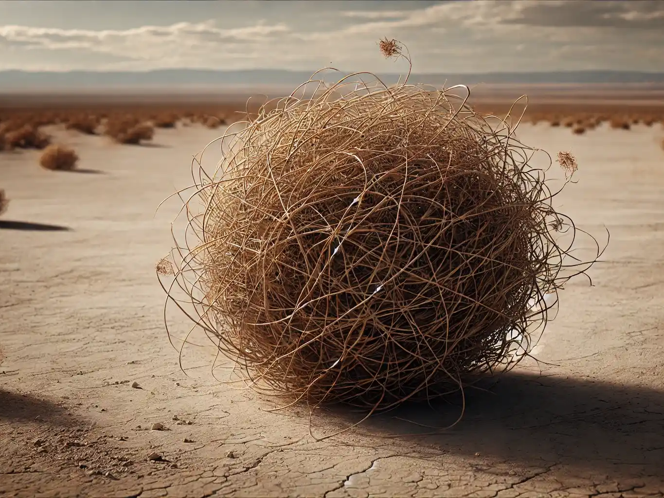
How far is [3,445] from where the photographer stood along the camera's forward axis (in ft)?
15.3

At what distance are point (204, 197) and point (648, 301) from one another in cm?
496

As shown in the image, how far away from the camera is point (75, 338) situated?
7.06 metres

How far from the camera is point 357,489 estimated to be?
399 cm

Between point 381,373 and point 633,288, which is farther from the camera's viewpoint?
point 633,288

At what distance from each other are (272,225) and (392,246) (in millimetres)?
714

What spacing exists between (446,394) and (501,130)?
175 cm

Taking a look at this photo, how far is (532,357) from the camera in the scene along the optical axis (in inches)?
227

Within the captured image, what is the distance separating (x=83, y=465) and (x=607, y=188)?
15.2m

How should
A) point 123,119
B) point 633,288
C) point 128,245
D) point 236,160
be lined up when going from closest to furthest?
1. point 236,160
2. point 633,288
3. point 128,245
4. point 123,119

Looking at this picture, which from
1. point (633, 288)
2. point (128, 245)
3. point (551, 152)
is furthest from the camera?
point (551, 152)

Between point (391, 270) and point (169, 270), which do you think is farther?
point (169, 270)

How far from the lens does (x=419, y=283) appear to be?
4415mm

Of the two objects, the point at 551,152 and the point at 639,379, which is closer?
the point at 639,379

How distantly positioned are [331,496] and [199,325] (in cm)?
168

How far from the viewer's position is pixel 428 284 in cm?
437

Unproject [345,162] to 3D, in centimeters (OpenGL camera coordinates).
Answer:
(8, 50, -451)

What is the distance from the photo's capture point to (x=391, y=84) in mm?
5385

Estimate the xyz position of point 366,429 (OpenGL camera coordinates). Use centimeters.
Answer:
(21, -109, -476)

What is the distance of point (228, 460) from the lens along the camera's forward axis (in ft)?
14.4

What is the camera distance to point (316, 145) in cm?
469

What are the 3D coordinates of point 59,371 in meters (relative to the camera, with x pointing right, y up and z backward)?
(-2.08, -0.94, -6.13)

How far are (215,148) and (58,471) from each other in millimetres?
28460
